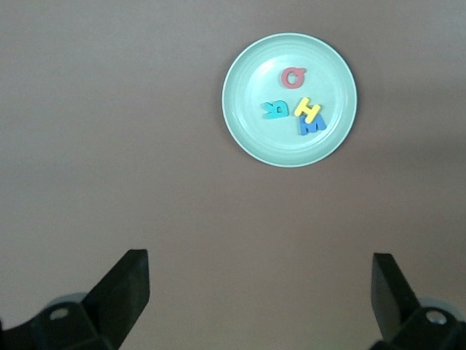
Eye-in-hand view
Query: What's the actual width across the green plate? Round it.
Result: about 0.20 m
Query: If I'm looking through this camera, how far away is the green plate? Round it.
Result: about 0.58 m
